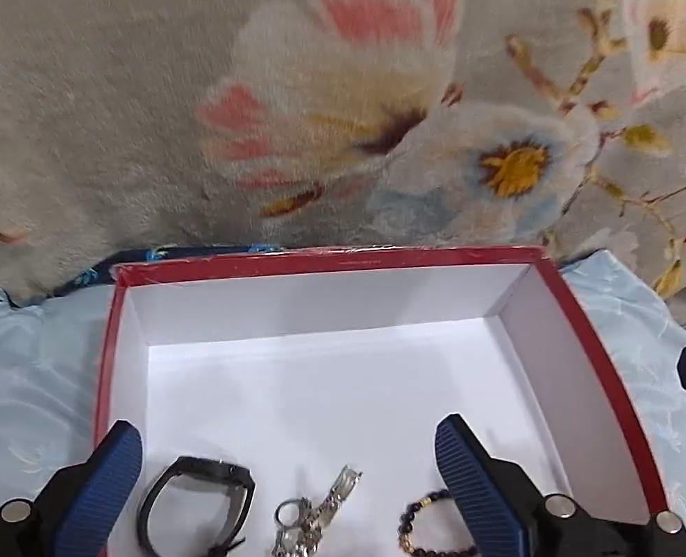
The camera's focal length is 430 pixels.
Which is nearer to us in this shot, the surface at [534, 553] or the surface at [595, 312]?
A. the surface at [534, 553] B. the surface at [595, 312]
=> A
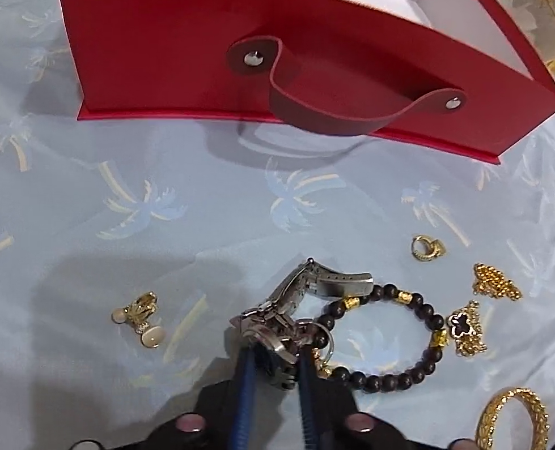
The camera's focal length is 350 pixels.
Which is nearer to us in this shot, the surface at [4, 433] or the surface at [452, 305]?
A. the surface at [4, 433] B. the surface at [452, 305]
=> A
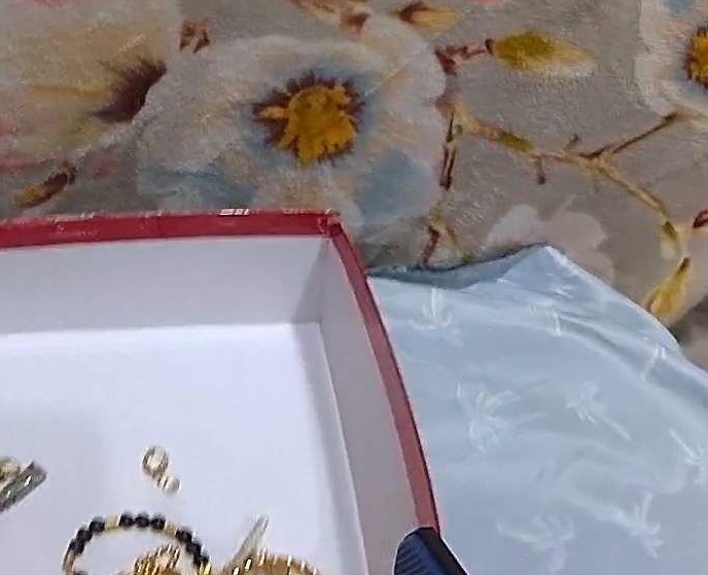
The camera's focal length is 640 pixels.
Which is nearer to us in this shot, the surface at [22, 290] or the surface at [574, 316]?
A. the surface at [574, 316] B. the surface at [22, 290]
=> B
